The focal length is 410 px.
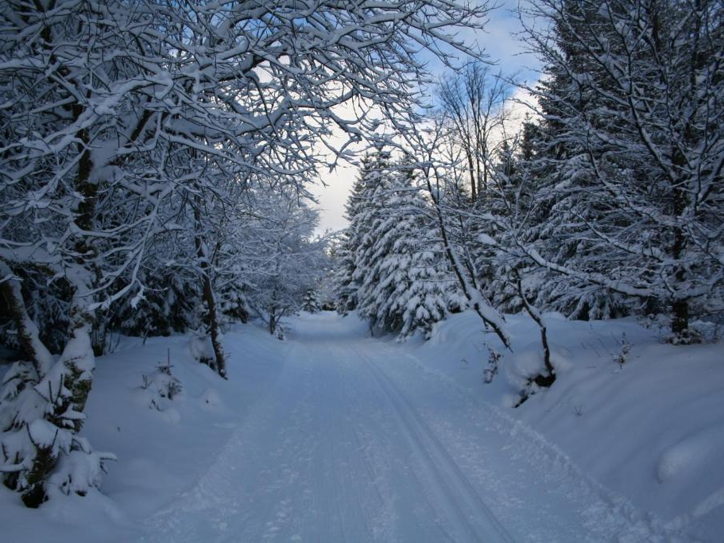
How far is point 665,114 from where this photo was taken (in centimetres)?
593

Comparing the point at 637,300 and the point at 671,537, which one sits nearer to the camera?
the point at 671,537

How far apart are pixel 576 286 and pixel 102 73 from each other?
266 inches

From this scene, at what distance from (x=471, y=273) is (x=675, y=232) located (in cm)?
392

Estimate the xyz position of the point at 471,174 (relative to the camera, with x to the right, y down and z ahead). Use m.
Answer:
(2.96, -2.62, 11.22)

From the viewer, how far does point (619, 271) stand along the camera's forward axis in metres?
6.29

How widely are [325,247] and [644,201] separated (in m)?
21.2

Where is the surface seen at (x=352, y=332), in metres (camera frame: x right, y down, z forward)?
(-0.72, 4.47, 29.84)

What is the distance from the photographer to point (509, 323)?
41.9ft

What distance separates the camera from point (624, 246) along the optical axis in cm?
567

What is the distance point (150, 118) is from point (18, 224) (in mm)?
2334

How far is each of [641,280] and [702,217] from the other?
1152 millimetres

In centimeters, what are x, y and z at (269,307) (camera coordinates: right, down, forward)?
(-517, 199, 2250)

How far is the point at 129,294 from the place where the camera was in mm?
10608

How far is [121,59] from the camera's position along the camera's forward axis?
480 cm

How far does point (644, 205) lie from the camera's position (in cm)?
626

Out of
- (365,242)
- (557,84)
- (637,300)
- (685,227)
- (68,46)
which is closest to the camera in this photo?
(68,46)

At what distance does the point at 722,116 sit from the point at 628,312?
35.3ft

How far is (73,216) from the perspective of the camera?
3245 millimetres

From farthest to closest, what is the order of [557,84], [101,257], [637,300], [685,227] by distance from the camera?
[557,84] > [637,300] > [685,227] > [101,257]

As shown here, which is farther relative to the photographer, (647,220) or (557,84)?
(557,84)

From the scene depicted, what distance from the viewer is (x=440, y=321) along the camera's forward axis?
17619mm

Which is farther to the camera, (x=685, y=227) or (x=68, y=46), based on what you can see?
(x=685, y=227)
